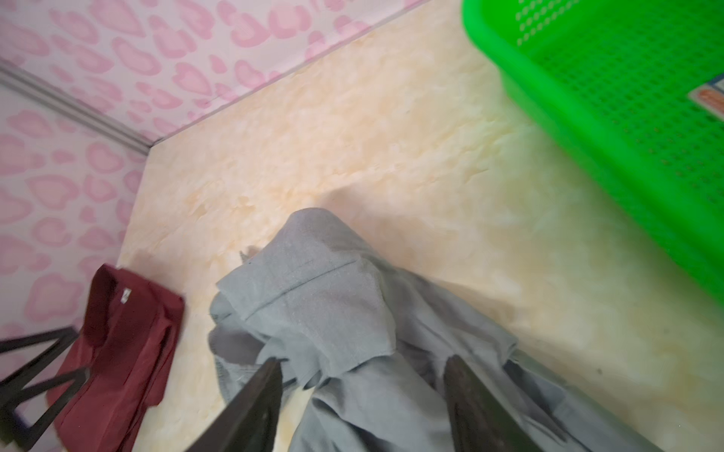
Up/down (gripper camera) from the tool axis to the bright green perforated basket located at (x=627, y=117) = up
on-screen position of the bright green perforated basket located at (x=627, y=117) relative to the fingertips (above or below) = above
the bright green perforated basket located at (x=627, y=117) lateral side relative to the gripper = right
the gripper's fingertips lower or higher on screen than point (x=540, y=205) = lower
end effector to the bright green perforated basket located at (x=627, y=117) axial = 17.3 cm
